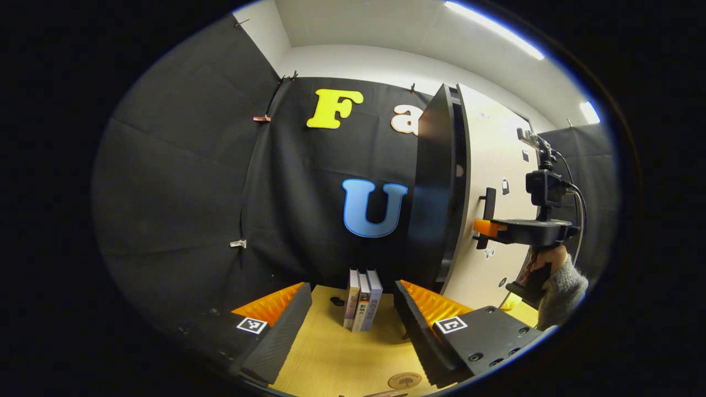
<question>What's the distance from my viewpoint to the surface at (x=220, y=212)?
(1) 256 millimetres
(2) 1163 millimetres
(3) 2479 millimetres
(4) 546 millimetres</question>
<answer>4</answer>
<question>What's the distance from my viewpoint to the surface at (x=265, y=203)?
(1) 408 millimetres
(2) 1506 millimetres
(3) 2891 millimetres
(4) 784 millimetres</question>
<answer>4</answer>
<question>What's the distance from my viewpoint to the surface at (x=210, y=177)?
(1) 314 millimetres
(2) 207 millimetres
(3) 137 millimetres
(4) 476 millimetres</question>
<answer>4</answer>
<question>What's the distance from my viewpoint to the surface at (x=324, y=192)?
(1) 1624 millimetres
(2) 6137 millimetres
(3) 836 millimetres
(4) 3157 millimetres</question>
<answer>3</answer>
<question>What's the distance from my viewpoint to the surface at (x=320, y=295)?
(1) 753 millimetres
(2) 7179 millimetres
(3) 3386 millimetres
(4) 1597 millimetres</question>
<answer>1</answer>
